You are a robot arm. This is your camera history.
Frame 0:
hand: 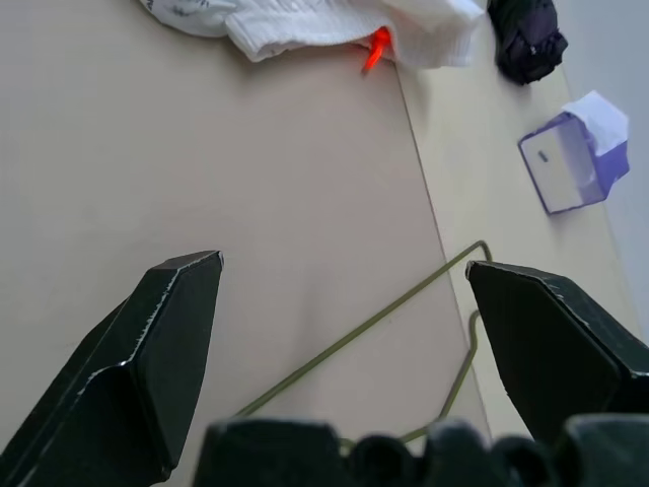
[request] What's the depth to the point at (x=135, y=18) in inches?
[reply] That's 7.3 in.
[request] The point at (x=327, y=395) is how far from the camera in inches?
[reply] Close to 8.1 in.
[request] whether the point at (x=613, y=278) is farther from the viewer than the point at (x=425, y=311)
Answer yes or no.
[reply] yes
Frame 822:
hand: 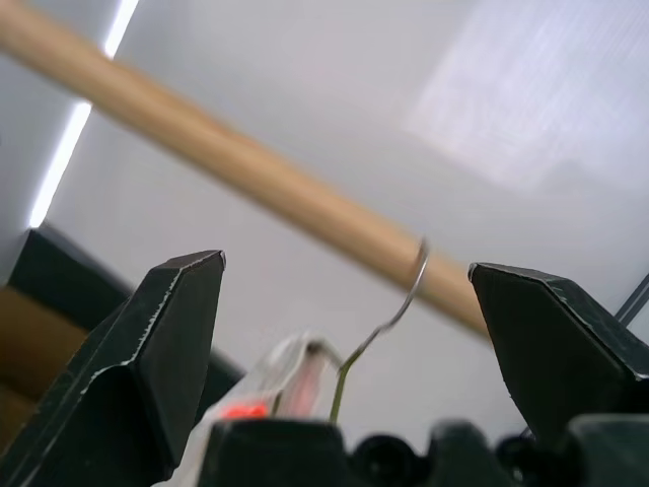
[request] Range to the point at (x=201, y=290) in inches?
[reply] The point at (x=201, y=290) sits about 3.4 in away.
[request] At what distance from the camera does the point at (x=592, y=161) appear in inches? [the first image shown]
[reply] The camera is 15.6 in from the point at (x=592, y=161).
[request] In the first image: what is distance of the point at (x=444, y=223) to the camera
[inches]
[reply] Depth: 12.2 in.
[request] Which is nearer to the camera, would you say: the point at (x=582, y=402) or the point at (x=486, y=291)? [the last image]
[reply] That's the point at (x=582, y=402).
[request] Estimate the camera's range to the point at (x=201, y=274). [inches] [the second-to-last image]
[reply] Approximately 3.4 in.
